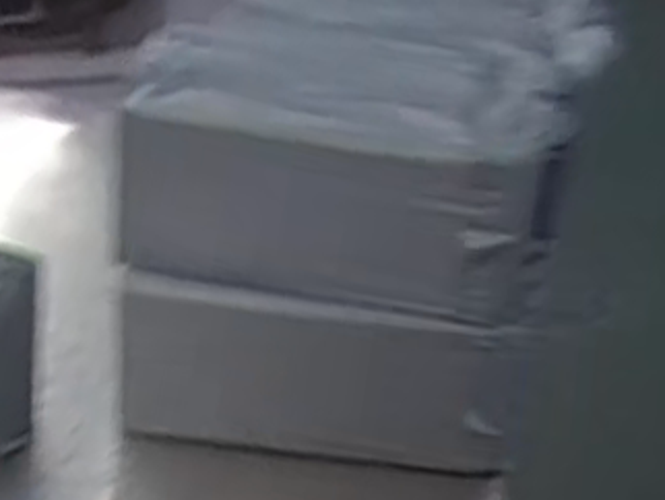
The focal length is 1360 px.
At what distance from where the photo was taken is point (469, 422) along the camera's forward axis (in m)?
1.048

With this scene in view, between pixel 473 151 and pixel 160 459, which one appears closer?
pixel 473 151

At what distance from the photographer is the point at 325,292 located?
3.321 feet

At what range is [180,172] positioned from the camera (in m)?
0.991

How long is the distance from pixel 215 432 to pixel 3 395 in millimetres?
167

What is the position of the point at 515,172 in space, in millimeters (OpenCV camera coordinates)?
(127, -54, 953)

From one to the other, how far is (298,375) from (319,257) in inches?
3.92

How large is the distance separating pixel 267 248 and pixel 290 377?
106 mm

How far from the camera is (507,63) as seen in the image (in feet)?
3.658

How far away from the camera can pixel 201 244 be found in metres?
0.998

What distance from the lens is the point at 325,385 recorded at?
3.413 ft

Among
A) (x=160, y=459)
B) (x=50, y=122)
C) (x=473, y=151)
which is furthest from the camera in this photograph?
(x=50, y=122)

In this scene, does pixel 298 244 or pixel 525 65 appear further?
pixel 525 65

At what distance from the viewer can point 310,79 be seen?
1.024 m

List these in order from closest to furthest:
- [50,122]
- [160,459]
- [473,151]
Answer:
[473,151] → [160,459] → [50,122]

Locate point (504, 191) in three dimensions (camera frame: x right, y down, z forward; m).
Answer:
(0.120, -0.041, 0.955)

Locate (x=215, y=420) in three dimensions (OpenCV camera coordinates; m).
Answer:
(-0.091, 0.133, 1.054)

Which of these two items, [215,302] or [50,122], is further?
[50,122]

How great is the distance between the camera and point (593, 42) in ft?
3.719

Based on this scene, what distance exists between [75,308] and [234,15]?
0.958 ft

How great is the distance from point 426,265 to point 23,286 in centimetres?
29.3

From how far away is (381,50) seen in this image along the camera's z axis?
1.141 metres

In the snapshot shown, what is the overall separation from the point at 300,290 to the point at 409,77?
0.626ft
